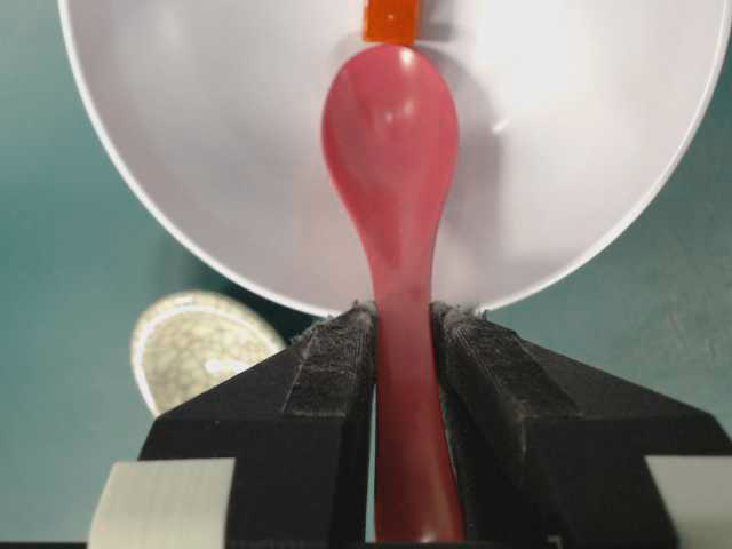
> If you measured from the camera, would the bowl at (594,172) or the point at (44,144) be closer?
the bowl at (594,172)
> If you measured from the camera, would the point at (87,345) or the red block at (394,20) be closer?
the red block at (394,20)
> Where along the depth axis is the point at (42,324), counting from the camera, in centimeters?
roughly 31.8 centimeters
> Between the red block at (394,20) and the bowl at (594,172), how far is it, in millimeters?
roughly 69 millimeters
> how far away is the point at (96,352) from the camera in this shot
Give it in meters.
roughly 0.317 meters
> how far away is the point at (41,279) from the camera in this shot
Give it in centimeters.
roughly 30.7 centimeters
